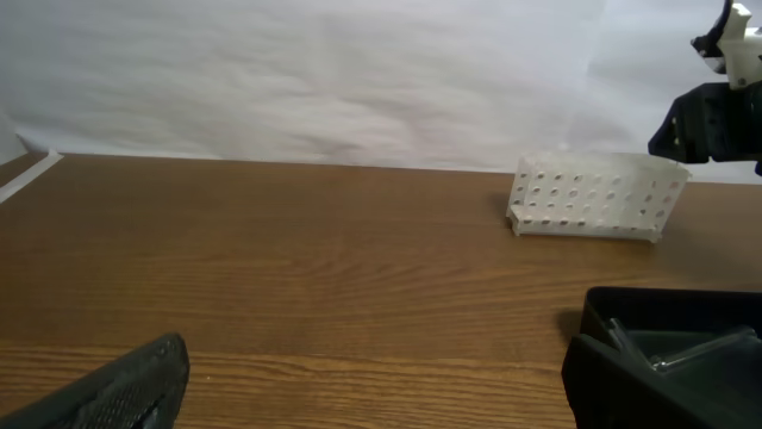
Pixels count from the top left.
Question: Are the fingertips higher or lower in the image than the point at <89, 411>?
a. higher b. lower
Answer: a.

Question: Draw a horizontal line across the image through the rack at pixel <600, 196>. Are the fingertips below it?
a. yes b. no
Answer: a.

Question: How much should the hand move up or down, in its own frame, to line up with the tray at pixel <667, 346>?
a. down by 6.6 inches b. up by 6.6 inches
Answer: a.

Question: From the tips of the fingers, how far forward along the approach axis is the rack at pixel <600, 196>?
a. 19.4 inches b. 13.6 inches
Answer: b.

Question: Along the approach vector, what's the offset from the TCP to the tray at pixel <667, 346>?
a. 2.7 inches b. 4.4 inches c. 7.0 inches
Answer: c.

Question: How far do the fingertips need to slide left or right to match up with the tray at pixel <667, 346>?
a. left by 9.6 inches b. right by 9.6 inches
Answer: b.

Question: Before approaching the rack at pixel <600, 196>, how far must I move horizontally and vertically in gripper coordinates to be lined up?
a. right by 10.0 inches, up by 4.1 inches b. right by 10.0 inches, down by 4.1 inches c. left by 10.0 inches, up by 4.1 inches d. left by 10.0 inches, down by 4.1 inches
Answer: b.

